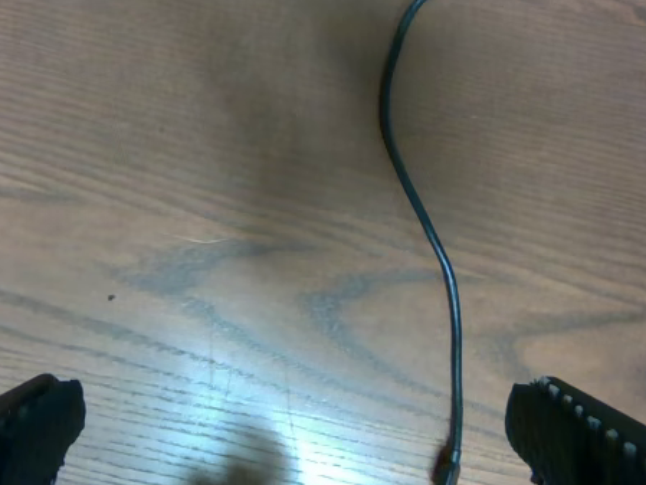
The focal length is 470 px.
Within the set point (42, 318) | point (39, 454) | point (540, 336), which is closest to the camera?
point (39, 454)

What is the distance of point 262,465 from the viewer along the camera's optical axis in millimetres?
270

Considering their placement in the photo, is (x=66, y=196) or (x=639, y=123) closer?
(x=66, y=196)

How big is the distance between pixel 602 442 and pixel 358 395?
214 mm

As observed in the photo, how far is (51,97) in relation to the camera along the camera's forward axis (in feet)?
0.900

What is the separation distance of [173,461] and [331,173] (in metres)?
0.193

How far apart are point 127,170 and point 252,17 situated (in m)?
0.122

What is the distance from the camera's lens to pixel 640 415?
289 mm

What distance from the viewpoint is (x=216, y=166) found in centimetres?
28.0

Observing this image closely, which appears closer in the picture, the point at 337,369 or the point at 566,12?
the point at 337,369

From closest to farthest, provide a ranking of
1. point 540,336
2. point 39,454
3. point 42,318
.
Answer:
point 39,454, point 42,318, point 540,336

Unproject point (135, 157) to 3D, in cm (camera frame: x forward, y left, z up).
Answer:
(27.6, 11.3, 5.1)

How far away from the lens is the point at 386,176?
28.7 cm

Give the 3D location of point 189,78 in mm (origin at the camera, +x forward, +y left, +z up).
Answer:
(282, 82, 101)

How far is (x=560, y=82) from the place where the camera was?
0.301 meters

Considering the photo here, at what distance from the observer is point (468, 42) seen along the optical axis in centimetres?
29.8

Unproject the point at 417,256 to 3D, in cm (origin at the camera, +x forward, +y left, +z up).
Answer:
(28.6, -5.7, -0.9)

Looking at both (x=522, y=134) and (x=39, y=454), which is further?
(x=522, y=134)

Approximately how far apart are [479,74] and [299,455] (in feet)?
0.843

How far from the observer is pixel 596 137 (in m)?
0.300

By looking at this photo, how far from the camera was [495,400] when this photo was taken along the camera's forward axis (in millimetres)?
283

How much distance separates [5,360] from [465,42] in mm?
339

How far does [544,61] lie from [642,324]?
0.174 metres
